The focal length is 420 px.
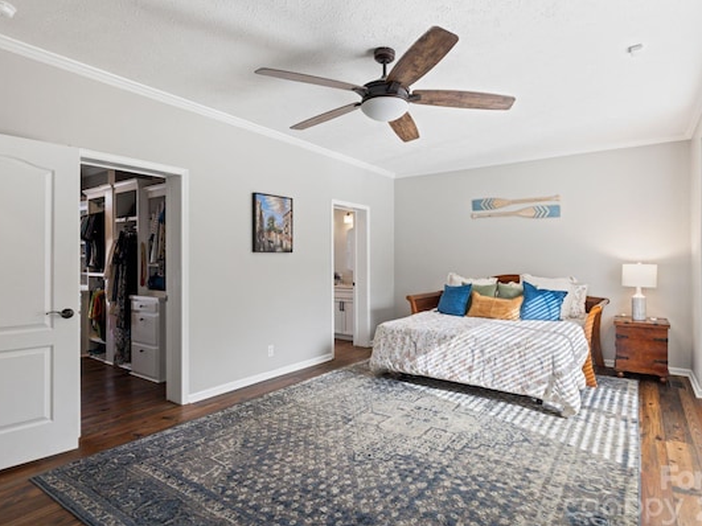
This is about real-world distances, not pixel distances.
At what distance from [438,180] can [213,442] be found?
457 cm

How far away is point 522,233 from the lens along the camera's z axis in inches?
211

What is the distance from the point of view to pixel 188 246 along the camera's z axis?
3745mm

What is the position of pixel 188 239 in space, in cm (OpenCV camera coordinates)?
(-141, -20, 374)

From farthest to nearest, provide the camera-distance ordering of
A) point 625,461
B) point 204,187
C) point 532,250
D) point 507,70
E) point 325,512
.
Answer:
point 532,250
point 204,187
point 507,70
point 625,461
point 325,512

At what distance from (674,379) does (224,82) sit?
512 cm

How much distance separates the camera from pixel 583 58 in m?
2.76

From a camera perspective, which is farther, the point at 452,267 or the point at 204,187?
the point at 452,267

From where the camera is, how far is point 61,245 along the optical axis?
291 cm

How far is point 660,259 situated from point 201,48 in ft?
16.1

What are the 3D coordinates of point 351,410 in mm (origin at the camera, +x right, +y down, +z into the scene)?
(6, 1210, 3468)

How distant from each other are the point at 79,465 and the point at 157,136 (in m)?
2.43

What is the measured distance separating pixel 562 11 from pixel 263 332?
3.65 metres

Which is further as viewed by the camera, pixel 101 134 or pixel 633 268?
pixel 633 268

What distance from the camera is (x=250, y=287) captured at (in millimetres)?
4271

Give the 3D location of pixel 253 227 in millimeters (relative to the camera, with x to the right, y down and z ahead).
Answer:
(-972, -352, 4275)

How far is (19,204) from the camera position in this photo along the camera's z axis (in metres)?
2.74

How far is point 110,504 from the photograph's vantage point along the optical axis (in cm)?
224

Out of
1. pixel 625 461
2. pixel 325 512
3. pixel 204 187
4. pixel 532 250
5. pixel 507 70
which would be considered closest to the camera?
pixel 325 512

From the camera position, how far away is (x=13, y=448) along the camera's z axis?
2.70 metres

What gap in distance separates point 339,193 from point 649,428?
396cm

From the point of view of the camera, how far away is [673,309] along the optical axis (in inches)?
173

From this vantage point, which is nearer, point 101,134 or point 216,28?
point 216,28
